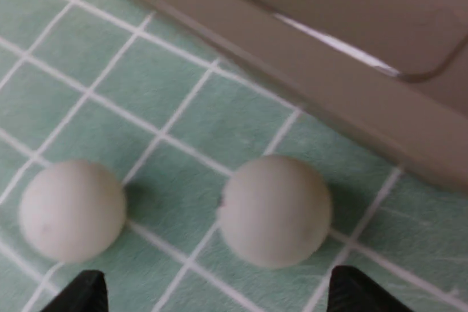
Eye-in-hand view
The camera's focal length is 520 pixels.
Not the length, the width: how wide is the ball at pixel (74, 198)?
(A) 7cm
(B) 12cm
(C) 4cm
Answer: C
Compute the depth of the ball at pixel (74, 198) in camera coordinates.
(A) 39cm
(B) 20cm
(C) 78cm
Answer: B
